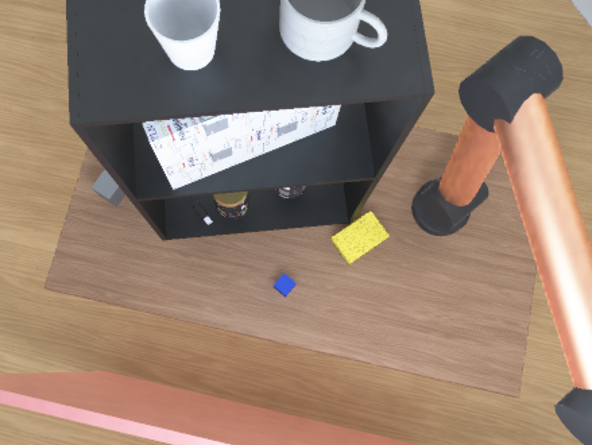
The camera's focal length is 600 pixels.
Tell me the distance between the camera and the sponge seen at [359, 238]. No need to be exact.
1.3 m
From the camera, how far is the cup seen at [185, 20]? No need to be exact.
0.7 m
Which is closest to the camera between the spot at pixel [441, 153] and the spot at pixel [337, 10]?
the spot at pixel [337, 10]
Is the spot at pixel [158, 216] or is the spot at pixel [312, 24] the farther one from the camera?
the spot at pixel [158, 216]
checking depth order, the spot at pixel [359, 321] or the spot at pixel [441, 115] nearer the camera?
the spot at pixel [359, 321]
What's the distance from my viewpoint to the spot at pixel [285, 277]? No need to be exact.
1.3 m
